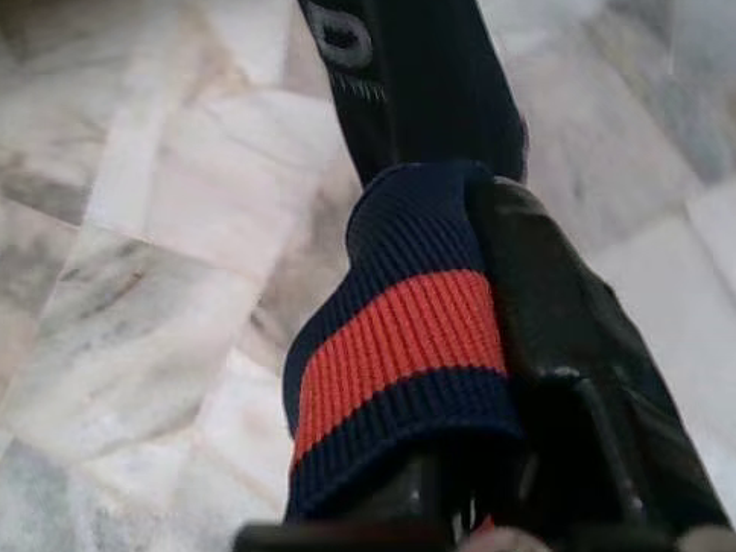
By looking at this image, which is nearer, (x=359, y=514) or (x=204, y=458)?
(x=359, y=514)

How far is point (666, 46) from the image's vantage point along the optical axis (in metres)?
0.844

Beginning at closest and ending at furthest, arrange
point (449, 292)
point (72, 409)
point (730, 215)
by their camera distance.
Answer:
point (449, 292) < point (730, 215) < point (72, 409)

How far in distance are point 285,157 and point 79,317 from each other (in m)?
0.378

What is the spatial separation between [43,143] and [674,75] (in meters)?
1.011

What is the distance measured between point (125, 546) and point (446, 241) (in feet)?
2.711

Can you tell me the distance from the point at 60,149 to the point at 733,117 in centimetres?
103.2

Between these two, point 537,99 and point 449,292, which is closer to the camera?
point 449,292

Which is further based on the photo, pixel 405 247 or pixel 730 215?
pixel 730 215

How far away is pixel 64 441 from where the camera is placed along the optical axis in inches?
32.90

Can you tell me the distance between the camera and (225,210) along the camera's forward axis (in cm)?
91.2

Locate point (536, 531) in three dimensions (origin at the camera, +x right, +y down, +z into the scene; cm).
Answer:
(2.0, 3.0, 7.6)

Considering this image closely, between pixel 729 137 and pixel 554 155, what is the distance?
0.217 metres

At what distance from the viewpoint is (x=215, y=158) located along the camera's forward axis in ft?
3.130

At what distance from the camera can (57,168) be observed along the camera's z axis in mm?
1028

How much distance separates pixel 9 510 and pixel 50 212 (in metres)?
0.443

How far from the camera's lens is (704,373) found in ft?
2.186

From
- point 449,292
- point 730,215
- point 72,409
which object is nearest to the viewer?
point 449,292

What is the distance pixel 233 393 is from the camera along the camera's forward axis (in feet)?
2.639

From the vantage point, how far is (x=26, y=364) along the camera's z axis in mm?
894

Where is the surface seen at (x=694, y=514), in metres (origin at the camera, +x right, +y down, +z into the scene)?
(0.038, 0.028, 0.073)

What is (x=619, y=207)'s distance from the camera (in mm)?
766

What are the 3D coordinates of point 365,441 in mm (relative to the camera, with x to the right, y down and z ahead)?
(0, 19, 73)
